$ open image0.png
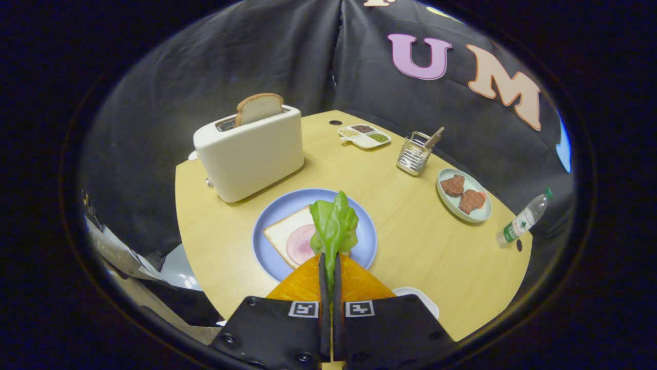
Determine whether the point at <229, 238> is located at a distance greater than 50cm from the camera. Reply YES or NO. NO
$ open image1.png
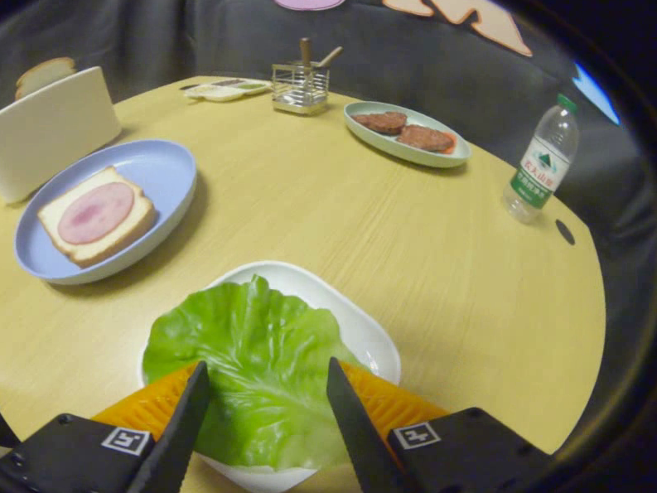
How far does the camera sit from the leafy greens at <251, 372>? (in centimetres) Approx. 13.5cm
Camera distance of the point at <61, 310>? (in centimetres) Approx. 13.9cm
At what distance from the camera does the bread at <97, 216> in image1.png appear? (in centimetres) Approx. 17.4cm
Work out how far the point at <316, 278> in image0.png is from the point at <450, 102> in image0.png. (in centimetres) Approx. 80.1cm
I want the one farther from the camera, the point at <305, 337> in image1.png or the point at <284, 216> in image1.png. The point at <284, 216> in image1.png
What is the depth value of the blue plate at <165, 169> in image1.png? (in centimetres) Approx. 24.8cm
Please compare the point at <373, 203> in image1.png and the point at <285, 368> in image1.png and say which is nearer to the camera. The point at <285, 368> in image1.png
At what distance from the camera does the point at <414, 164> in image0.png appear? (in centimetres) Approx. 41.7cm
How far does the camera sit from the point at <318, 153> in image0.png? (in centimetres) Approx. 47.9cm
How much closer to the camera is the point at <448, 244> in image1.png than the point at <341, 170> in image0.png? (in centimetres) 16.9cm
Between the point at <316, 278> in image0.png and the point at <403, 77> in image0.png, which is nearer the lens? The point at <316, 278> in image0.png
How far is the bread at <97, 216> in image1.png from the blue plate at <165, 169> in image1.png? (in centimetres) Approx. 10.3cm
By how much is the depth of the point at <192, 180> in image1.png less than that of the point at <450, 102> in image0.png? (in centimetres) 26.8cm
